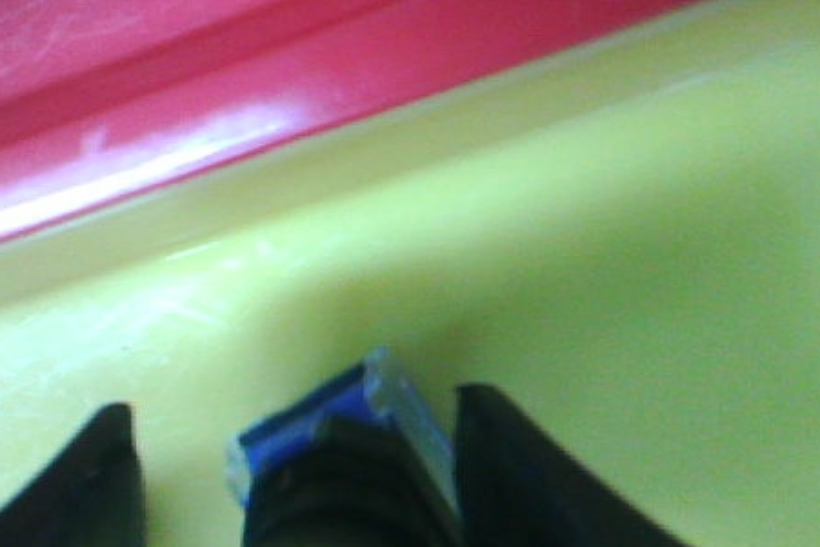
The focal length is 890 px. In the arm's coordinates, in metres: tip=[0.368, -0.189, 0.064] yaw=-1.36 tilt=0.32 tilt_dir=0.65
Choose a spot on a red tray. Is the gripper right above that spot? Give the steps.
Red tray: at (42, 77)
Going straight down, the gripper lands at: (311, 466)
Gap right in the picture ≈ -0.054 m
Gap up in the picture ≈ 0.055 m
Picture right, in the arm's axes = (cos(yaw), sin(yaw)) = (cos(-1.36), sin(-1.36)) = (0.209, -0.978)
Picture up, in the arm's axes = (-sin(yaw), cos(yaw)) = (0.978, 0.209)
Move = gap right × picture right + gap up × picture up = -0.054 × (0.209, -0.978) + 0.055 × (0.978, 0.209) = (0.043, 0.064) m
Goal = tip + move = (0.368, -0.189) + (0.043, 0.064) = (0.411, -0.125) m
Distance to move = √(0.043² + 0.064²) = 0.077 m
Lined up (within 0.02 m)? 0.077 ≥ 0.02, so no
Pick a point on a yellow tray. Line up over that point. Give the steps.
Yellow tray: at (619, 231)
Going straight down, the gripper lands at: (311, 466)
Gap right in the picture ≈ 0.047 m
Gap up in the picture ≈ 0.027 m
Picture right, in the arm's axes = (cos(yaw), sin(yaw)) = (cos(-1.36), sin(-1.36)) = (0.209, -0.978)
Picture up, in the arm's axes = (-sin(yaw), cos(yaw)) = (0.978, 0.209)
Move = gap right × picture right + gap up × picture up = 0.047 × (0.209, -0.978) + 0.027 × (0.978, 0.209) = (0.036, -0.040) m
Goal = tip + move = (0.368, -0.189) + (0.036, -0.040) = (0.404, -0.229) m
Distance to move = √(0.036² + (-0.040)²) = 0.054 m
Lined up before moving (within 0.02 m)? 0.054 ≥ 0.02, so no
